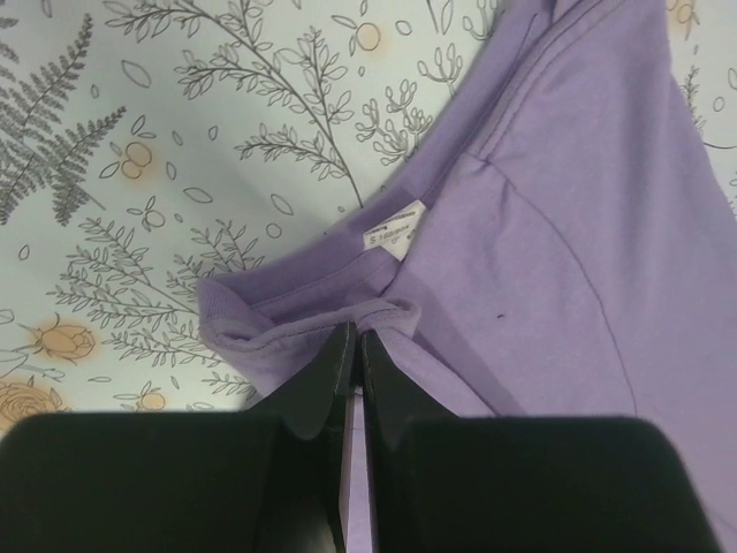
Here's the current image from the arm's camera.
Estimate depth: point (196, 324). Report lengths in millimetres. 193
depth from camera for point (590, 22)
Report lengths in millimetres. 171
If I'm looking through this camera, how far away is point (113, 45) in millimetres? 148
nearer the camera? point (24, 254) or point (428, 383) point (24, 254)
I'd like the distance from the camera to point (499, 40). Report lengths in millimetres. 172
